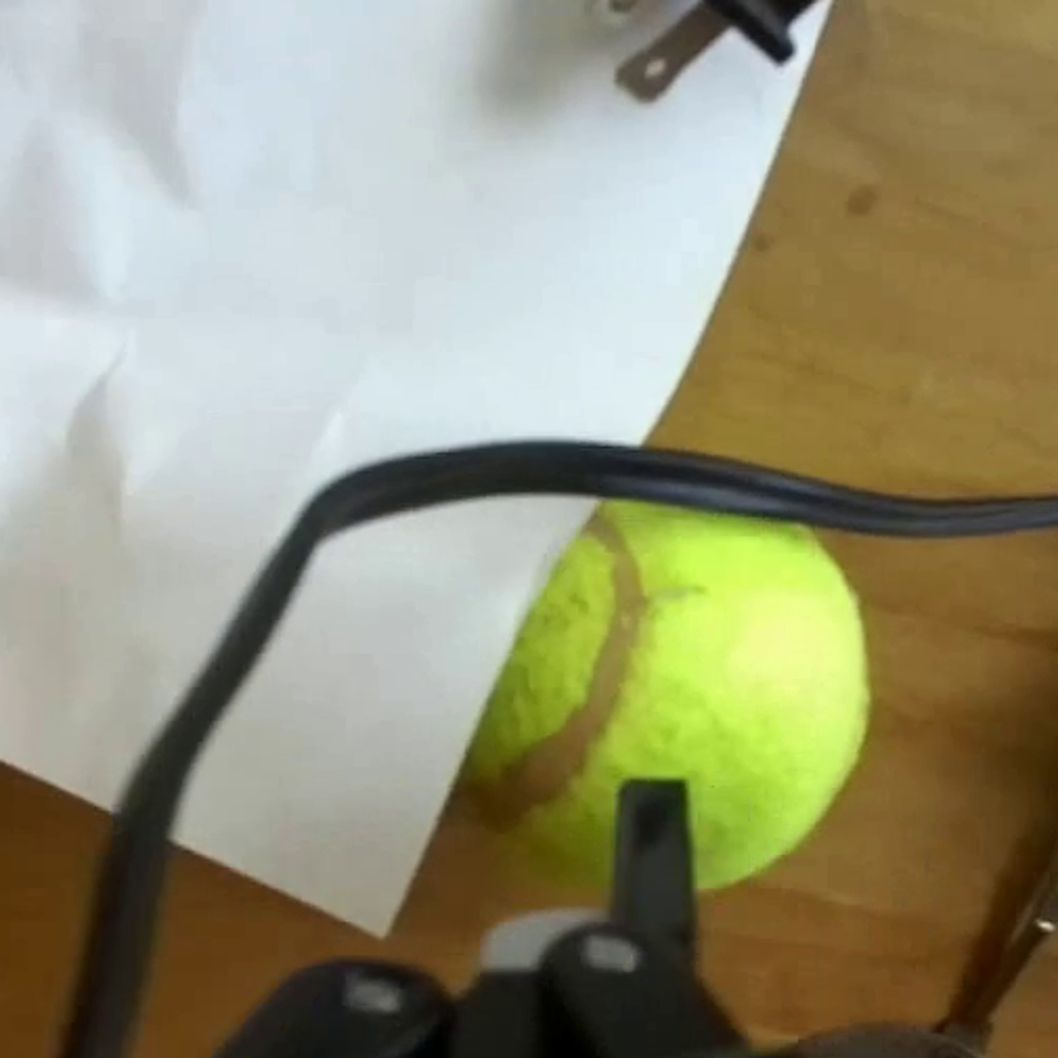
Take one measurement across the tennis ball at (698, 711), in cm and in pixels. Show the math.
Real span ≈ 5.1 cm
Opposite edges: (518, 633), (849, 776)
Apparent span = √((849 − 518)² + (776 − 633)²) = 361 px
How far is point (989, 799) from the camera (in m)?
0.271
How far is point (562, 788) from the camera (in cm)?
20.1
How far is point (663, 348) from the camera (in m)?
0.221
